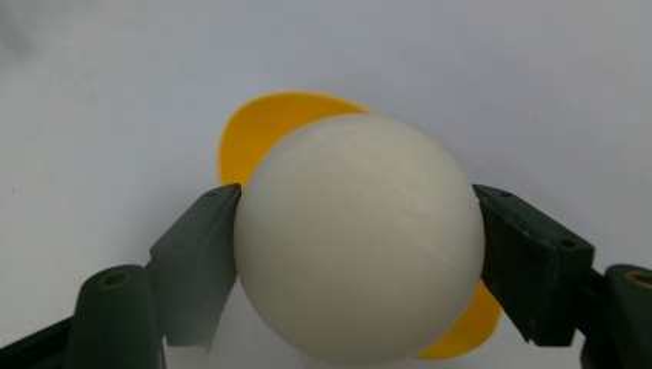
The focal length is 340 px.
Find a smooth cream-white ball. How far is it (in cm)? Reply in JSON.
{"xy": [360, 231], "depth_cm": 7.1}
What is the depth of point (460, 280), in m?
0.075
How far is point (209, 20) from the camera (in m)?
0.227
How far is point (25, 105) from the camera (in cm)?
22.4
